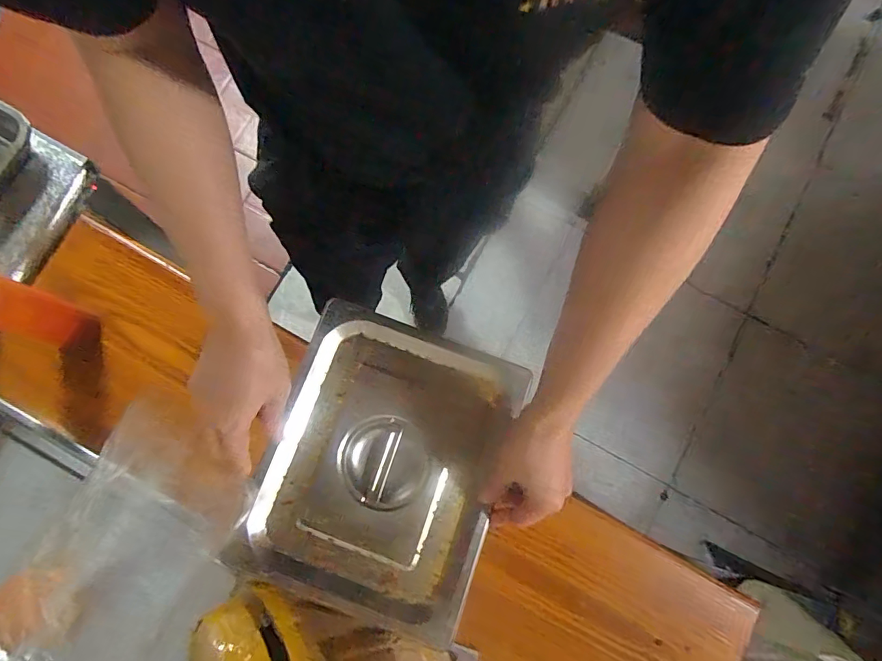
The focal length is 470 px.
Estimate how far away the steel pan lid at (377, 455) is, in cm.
54.9
